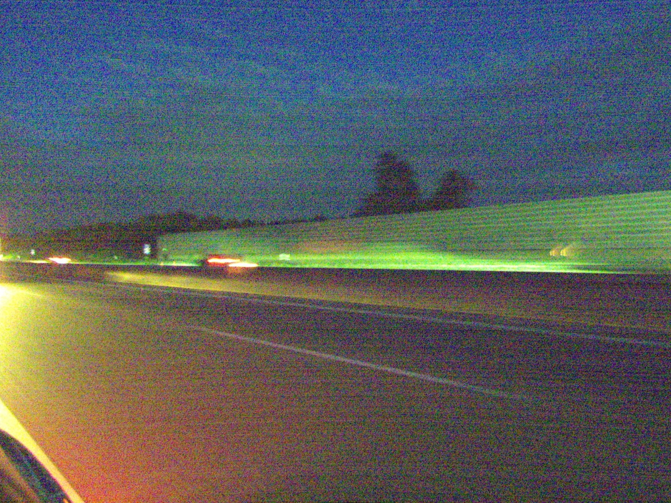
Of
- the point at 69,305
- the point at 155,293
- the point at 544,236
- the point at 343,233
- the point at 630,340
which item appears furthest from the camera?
the point at 343,233

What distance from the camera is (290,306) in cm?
1205

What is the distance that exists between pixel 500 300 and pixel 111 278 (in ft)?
78.4

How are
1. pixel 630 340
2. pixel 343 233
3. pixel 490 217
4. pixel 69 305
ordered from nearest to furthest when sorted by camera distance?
pixel 630 340 < pixel 69 305 < pixel 490 217 < pixel 343 233

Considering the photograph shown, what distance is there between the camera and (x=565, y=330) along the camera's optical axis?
7.50 metres

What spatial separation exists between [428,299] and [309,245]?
32296mm

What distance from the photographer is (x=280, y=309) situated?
1129 cm

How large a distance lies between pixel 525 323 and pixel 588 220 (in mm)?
20429

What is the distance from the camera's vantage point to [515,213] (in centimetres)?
2774

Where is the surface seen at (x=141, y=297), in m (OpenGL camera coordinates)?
(-7.20, -1.68, -15.97)

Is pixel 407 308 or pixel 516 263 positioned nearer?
pixel 407 308

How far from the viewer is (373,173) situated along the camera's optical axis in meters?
62.2

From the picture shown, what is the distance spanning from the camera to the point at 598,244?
24348mm

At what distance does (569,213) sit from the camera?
25.4m

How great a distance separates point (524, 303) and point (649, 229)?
767 inches

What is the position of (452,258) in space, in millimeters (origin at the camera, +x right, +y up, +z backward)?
(8753, -545, -30935)

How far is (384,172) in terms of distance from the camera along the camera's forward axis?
57.8 meters

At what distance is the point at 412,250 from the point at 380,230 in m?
3.72

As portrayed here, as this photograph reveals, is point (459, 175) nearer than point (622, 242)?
No

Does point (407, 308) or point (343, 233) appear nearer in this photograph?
point (407, 308)

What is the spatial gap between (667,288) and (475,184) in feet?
163

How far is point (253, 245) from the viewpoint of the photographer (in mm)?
49098

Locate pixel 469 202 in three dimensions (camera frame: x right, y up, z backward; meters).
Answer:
(17.53, 6.25, -53.70)
